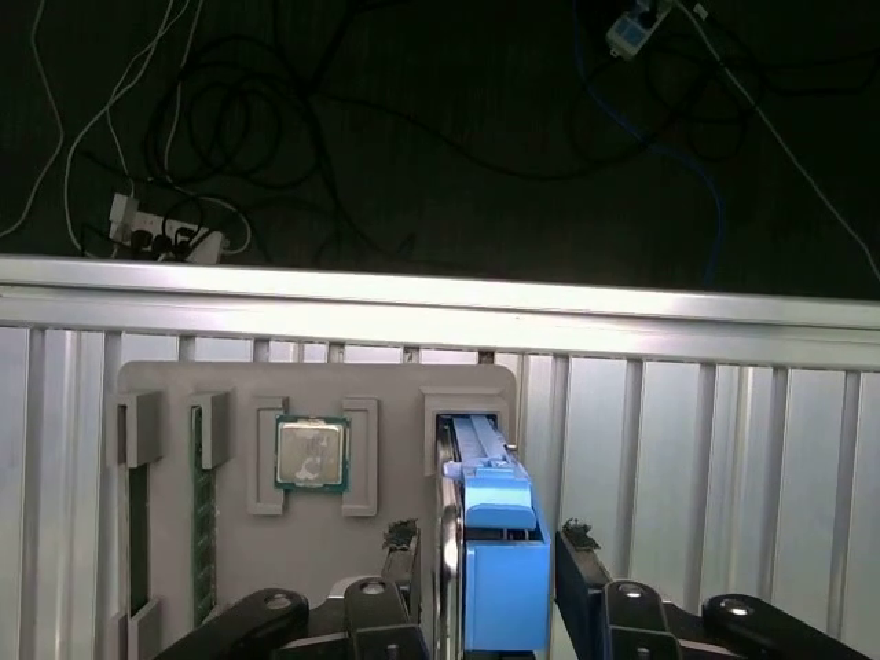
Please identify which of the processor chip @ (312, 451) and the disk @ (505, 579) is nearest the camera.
I'd say the disk.

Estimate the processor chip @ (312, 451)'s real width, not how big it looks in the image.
About 3.6 cm across.

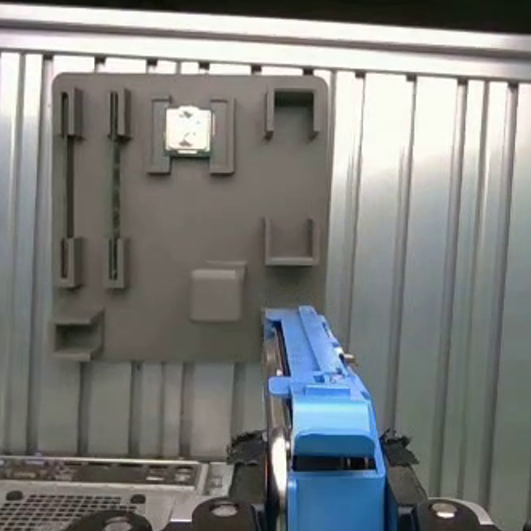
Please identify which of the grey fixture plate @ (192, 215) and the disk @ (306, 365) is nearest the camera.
I'd say the disk.

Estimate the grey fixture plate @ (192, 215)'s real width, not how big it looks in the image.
About 20.6 cm across.

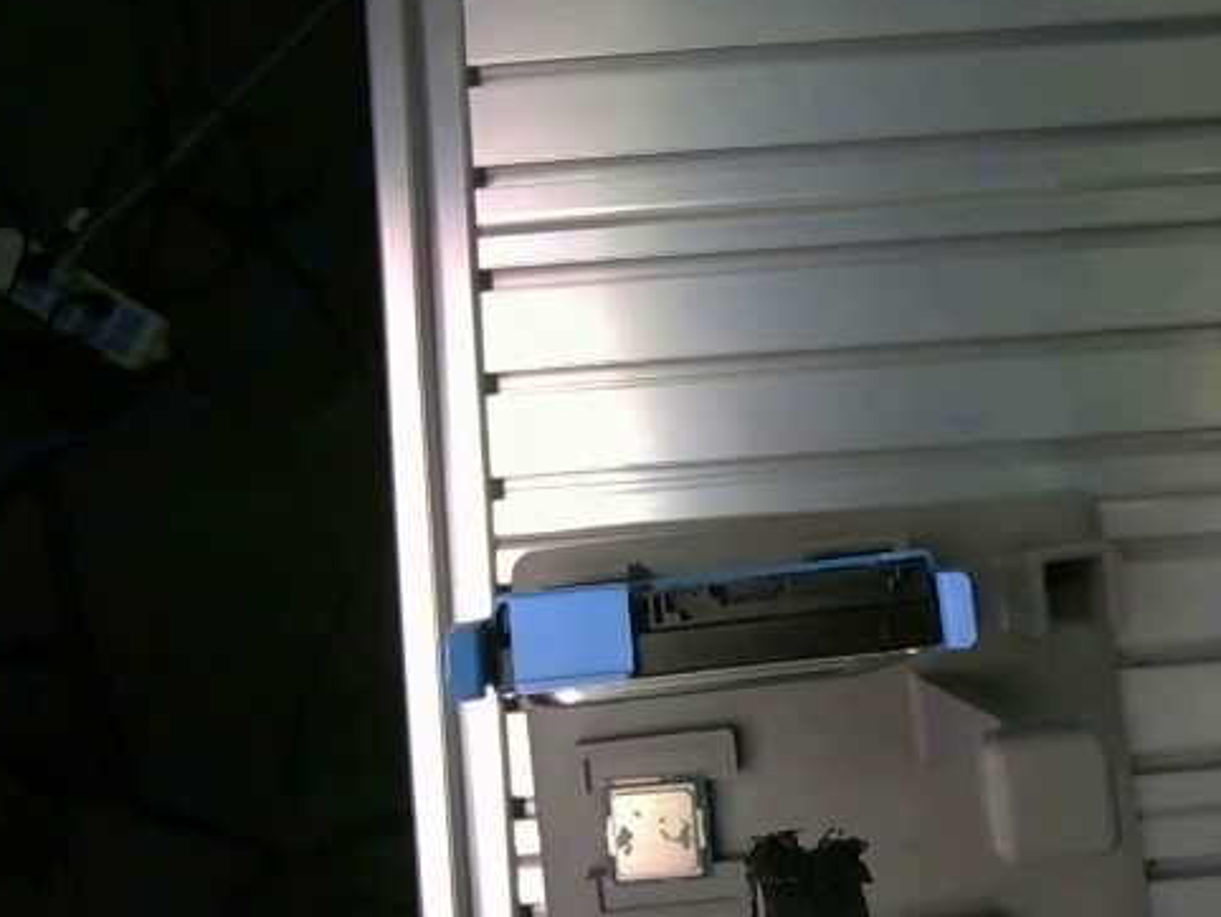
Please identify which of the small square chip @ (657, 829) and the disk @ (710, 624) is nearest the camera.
I'd say the disk.

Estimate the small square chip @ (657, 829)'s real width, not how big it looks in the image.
About 3.6 cm across.

